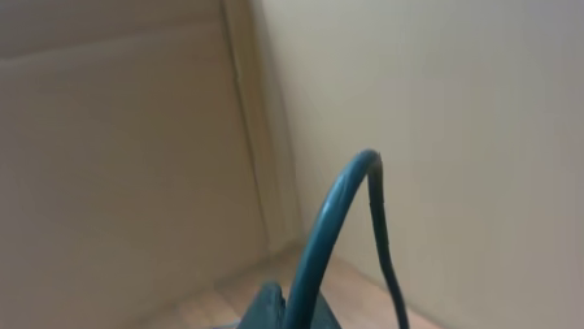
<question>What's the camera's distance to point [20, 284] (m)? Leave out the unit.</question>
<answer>0.833</answer>
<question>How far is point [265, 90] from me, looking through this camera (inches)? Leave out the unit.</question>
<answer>40.4</answer>
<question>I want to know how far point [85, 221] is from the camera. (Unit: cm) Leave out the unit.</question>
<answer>87.2</answer>
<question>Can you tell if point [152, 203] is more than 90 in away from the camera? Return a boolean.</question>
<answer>False</answer>
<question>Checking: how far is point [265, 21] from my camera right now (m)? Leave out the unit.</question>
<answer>0.993</answer>
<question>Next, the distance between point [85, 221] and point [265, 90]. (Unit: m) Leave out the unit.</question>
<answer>0.494</answer>
